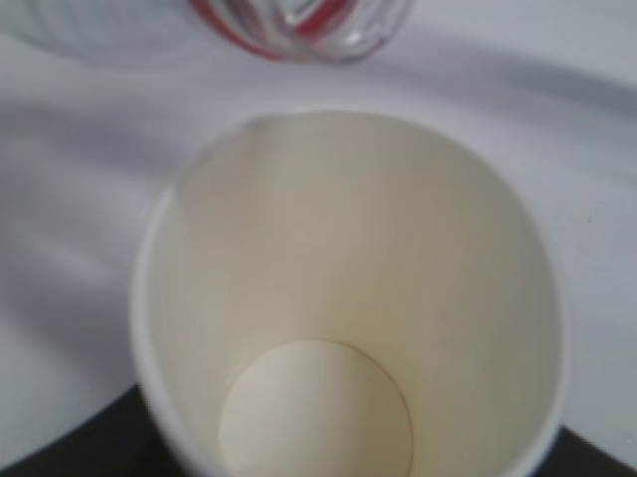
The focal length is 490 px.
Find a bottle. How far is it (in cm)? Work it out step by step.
Pixel: (124, 34)
Opposite edges: (11, 33), (392, 33)
Apparent size = 392 − 11 = 381 px
True size ≈ 29.8 cm
Distance = focal length × true size / apparent size = 490 × 29.8 / 381 = 38.3 cm
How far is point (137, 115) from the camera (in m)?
0.314
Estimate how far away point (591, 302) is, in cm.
23.8
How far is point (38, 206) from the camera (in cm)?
25.5
